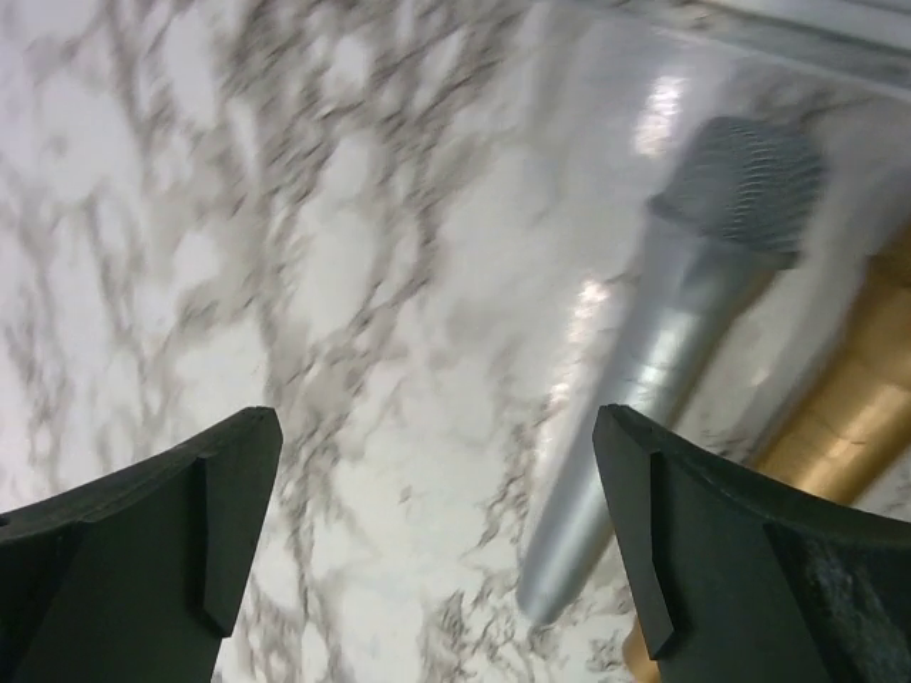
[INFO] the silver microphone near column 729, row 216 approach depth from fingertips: 49 mm
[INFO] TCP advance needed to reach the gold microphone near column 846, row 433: 9 mm
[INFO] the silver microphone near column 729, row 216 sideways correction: Right: 84 mm
